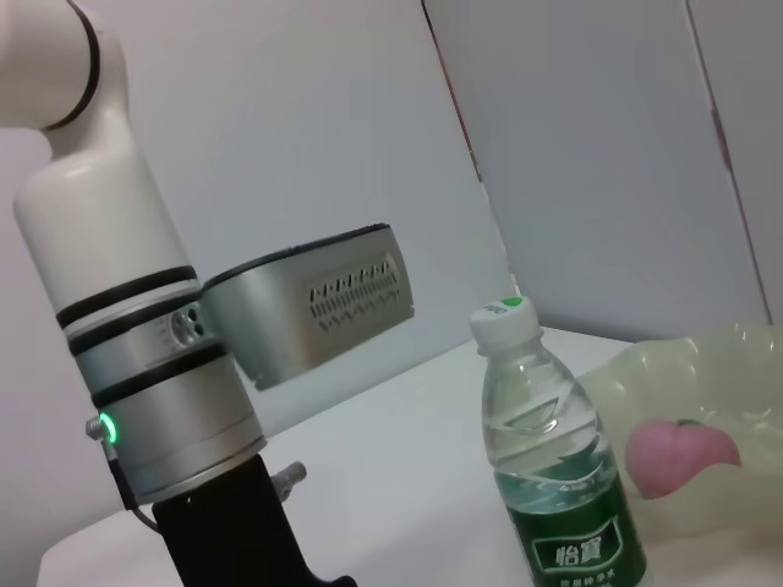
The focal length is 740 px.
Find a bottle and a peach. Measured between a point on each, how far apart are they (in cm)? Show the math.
Bottle: at (557, 478), depth ≈ 35.2 cm
Peach: at (682, 456), depth ≈ 43.9 cm
Difference across the image ≈ 9.2 cm
Depth difference = 43.9 - 35.2 = 8.7 cm
Distance = √(difference across the image² + depth difference²) = √(9.2² + 8.7²) = 12.7 cm
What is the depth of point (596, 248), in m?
0.764
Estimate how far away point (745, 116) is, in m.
0.531
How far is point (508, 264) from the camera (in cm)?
95.6
